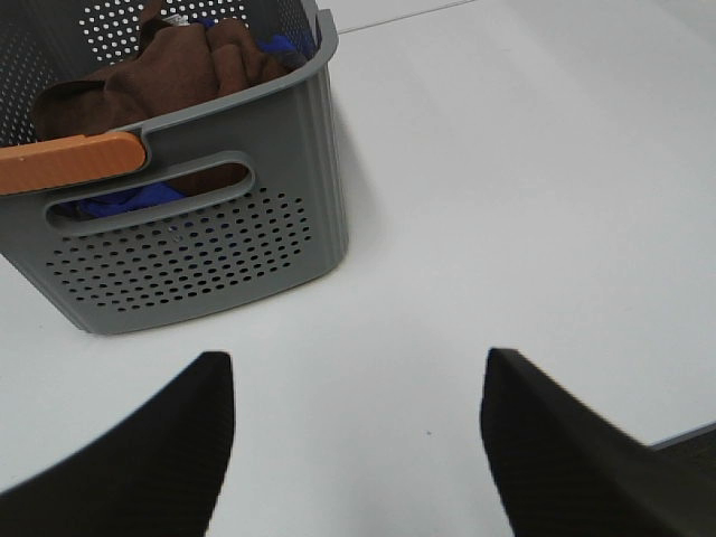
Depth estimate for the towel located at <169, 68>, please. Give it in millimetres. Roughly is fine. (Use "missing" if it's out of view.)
419
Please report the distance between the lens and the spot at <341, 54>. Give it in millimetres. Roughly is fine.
674
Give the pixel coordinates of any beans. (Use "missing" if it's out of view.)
missing
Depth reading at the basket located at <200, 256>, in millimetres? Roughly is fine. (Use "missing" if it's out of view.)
380
